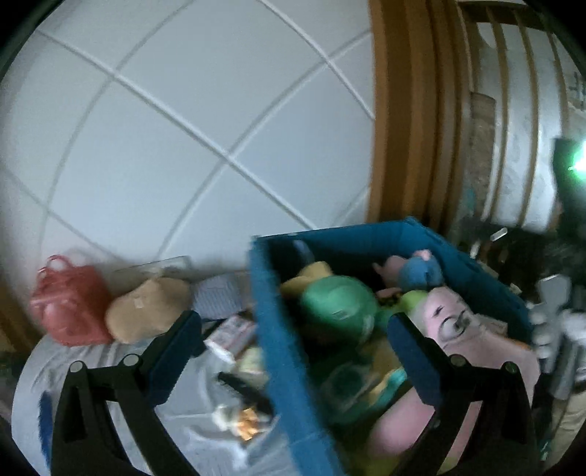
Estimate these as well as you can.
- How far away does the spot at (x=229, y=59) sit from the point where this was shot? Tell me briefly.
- The distance from the camera to the spot at (x=229, y=59) is 39.9 cm.
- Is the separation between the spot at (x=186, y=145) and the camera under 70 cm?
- Yes.
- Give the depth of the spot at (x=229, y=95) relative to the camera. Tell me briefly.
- Measured from the camera, the spot at (x=229, y=95) is 45.0 cm away.
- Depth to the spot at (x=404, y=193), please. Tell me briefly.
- The camera sees the spot at (x=404, y=193) at a depth of 66.6 cm.
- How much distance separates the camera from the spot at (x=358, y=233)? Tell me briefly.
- In camera coordinates, the spot at (x=358, y=233) has a depth of 49.2 cm.
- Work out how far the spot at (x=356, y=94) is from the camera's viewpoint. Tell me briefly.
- The camera sees the spot at (x=356, y=94) at a depth of 55.6 cm.
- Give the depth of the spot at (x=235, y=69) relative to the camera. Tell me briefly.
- Along the camera's viewing axis, the spot at (x=235, y=69) is 41.9 cm out.
